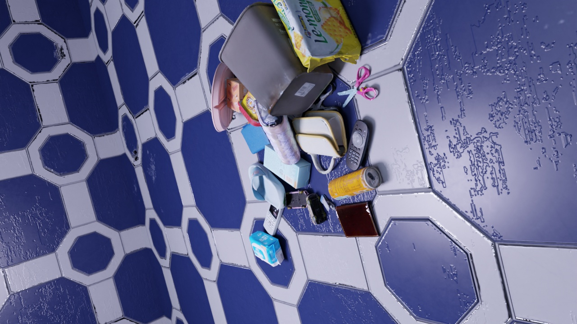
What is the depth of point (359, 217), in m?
1.092
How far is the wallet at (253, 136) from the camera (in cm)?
137.8
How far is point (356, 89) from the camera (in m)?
0.996
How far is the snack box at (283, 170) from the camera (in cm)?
127.1
